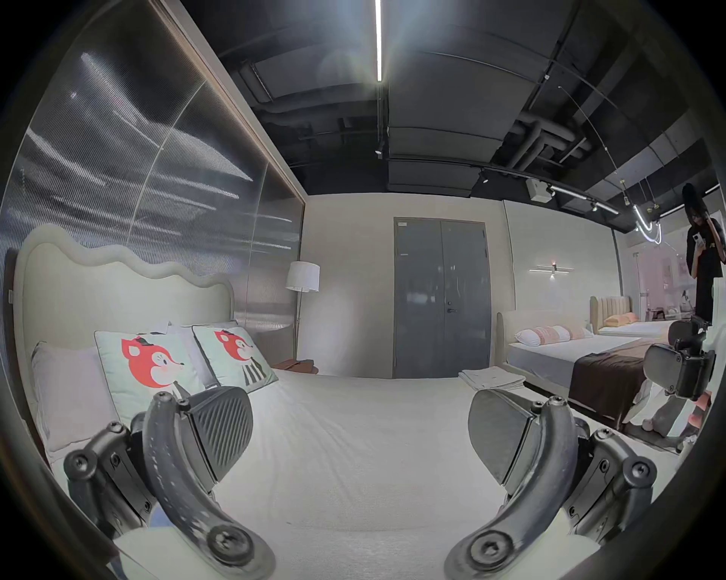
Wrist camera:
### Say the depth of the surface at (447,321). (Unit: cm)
approximately 282.6 cm

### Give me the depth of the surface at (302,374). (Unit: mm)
approximately 1307 mm

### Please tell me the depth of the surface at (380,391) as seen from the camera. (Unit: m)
approximately 1.070 m

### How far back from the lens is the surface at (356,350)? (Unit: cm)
approximately 286.4 cm

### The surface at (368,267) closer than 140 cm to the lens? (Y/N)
N

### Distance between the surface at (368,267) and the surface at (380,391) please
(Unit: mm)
approximately 2111 mm

